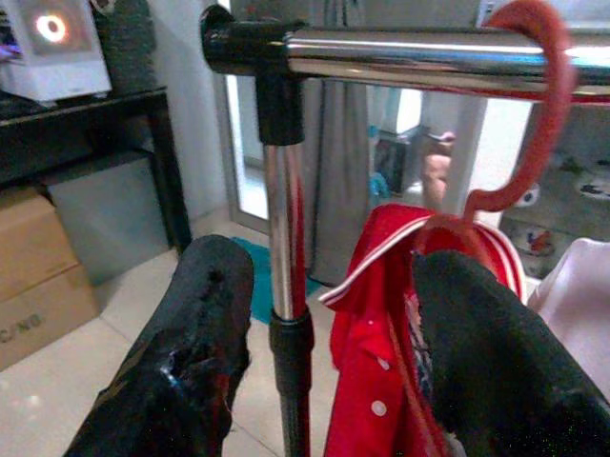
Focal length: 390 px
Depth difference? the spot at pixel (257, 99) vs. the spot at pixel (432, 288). 114 mm.
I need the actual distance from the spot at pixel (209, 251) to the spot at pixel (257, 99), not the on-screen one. 139 mm.
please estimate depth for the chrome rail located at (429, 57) 148 mm.
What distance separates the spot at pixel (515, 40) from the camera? 132 mm.
